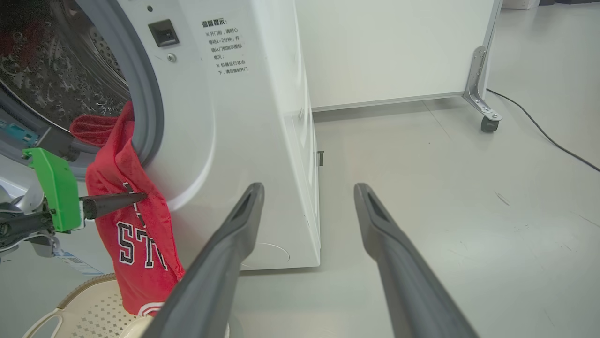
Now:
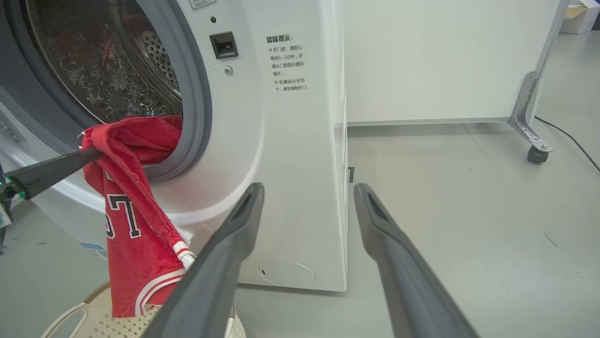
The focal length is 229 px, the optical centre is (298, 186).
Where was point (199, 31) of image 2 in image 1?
[138, 21]
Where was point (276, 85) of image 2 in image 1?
[218, 68]
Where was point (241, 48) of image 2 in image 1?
[181, 34]
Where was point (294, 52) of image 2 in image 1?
[231, 35]
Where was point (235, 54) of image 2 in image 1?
[176, 41]
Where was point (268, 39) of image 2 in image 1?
[204, 24]
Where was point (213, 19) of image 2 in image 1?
[149, 8]
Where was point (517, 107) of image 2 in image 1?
[469, 81]
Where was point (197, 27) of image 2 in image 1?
[135, 18]
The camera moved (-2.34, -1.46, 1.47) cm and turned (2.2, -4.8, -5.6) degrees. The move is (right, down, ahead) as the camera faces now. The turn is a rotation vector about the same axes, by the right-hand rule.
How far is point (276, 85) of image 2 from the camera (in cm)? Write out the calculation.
In image 1: (218, 68)
Lens distortion: small
Without the rotation = (218, 68) rotated by (-2.2, 4.8, 5.6) degrees = (251, 75)
Disparity in x = 251 − 276 = -25 px
Pixels from centre = 251 − 298 = -47 px
Depth = (focal length × move right − pixels from centre × move ahead) / disparity = (229 × (-2.34) − (-47) × 1.47) / (-25) = (-535.86 − (-69.09)) / (-25) = -466.77 / (-25) = 18.7 cm
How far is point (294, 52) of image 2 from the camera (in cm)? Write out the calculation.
In image 1: (231, 35)
Lens distortion: small
Without the rotation = (231, 35) rotated by (-2.2, 4.8, 5.6) degrees = (267, 45)
Disparity in x = 267 − 294 = -27 px
Pixels from centre = 267 − 298 = -31 px
Depth = (focal length × move right − pixels from centre × move ahead) / disparity = (229 × (-2.34) − (-31) × 1.47) / (-27) = (-535.86 − (-45.57)) / (-27) = -490.29 / (-27) = 18.2 cm
